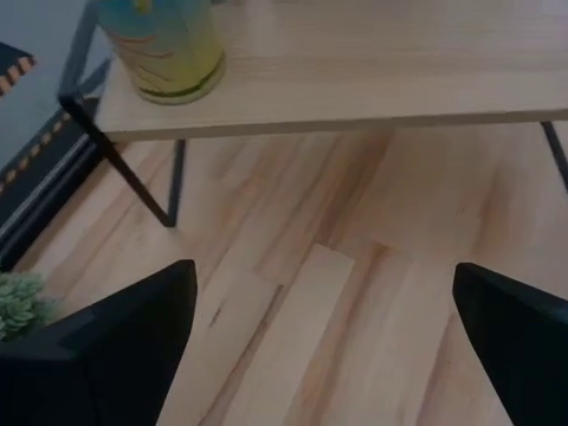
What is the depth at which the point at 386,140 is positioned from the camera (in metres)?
0.409

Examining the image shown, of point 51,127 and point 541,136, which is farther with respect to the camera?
point 51,127

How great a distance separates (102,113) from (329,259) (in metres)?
0.219

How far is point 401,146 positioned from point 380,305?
17.4 centimetres

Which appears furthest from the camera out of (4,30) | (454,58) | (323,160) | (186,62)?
(4,30)

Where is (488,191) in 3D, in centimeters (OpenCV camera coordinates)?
(20.4, -2.2, 37.3)

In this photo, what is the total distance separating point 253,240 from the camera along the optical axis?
0.371m

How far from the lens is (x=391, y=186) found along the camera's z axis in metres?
0.384

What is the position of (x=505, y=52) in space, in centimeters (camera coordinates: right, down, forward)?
(15.4, -11.1, 25.8)

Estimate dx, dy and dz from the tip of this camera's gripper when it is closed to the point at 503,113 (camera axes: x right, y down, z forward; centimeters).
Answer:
(12.6, -8.4, 12.9)

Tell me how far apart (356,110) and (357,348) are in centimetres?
19.5

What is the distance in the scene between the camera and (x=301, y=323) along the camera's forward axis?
13.08 inches

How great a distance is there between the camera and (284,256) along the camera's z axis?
14.23 inches

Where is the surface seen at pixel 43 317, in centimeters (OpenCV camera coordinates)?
(-17.2, 7.5, 27.8)

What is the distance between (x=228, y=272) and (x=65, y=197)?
0.637 ft

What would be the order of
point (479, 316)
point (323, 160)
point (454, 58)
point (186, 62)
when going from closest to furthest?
point (479, 316)
point (186, 62)
point (454, 58)
point (323, 160)

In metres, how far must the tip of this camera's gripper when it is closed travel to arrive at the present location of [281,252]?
0.255

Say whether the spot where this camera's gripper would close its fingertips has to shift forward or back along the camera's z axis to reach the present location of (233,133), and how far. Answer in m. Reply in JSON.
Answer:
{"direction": "forward", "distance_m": 0.145}

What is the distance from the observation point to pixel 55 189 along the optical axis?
1.300ft

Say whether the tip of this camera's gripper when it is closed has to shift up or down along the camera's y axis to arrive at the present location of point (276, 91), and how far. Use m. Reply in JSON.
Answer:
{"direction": "up", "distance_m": 0.101}

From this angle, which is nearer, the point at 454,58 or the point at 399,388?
the point at 454,58

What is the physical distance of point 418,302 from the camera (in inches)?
13.06

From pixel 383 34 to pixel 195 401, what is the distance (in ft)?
1.047

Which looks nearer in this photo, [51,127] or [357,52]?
[357,52]

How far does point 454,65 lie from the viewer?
0.841 feet

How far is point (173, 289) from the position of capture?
88 mm

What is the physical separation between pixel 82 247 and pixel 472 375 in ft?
1.227
